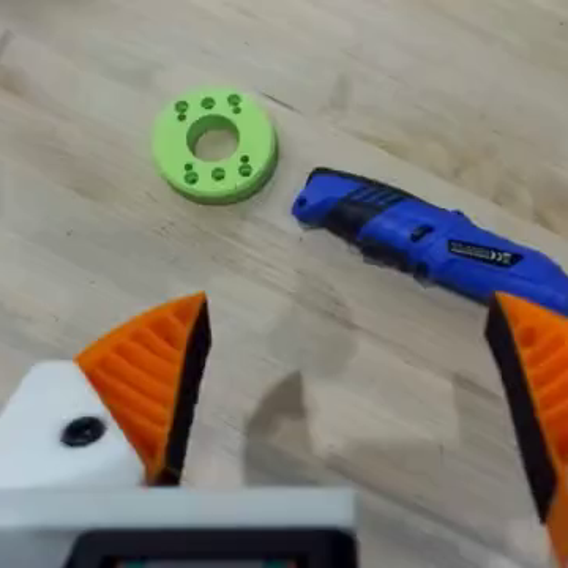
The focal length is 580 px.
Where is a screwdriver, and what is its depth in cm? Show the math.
Pixel: (433, 251)
Opposite edges: (438, 286), (465, 216)
Size in pixels = √((465 - 438)² + (286 - 216)²) = 75 px
True size ≈ 5.2 cm
Depth = focal length · true size / size in pixels = 580 · 5.2 / 75 = 40.2 cm
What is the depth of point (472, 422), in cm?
39.7
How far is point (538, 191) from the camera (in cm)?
44.5
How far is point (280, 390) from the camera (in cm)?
39.5
